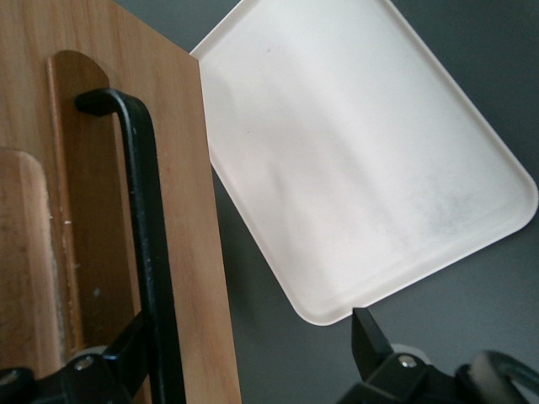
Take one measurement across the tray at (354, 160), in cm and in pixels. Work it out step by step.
Physical size: about 27.5 cm
Opposite edges: (231, 199), (449, 76)
Size in pixels = sqrt((449 - 231)^2 + (199 - 76)^2) = 250 px
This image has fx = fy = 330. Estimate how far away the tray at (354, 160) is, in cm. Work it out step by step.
Depth = focal length * physical size / size in pixels = 330 * 27.5 / 250 = 36.3 cm
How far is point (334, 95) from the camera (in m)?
0.364
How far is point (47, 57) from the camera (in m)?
0.144
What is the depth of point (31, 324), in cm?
12.8
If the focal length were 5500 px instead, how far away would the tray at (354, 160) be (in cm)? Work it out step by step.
Depth = focal length * physical size / size in pixels = 5500 * 27.5 / 250 = 605.0 cm
